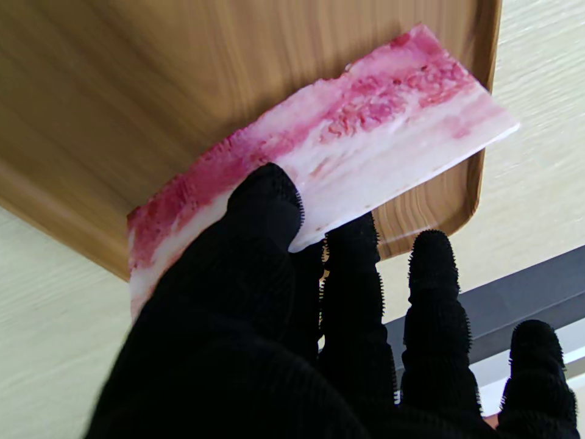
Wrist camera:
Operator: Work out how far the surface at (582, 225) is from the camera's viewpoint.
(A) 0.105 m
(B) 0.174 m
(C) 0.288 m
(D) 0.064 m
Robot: C
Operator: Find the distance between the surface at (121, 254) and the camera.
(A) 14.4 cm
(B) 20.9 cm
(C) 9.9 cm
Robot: B
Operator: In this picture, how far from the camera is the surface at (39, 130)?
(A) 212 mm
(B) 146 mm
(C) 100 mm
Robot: B
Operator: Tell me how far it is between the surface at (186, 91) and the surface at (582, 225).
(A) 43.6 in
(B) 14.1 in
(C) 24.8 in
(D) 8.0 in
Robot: B
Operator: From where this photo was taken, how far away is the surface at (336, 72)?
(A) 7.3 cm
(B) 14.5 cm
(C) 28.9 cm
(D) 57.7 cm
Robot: B
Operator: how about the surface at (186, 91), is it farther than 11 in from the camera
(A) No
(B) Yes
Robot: A
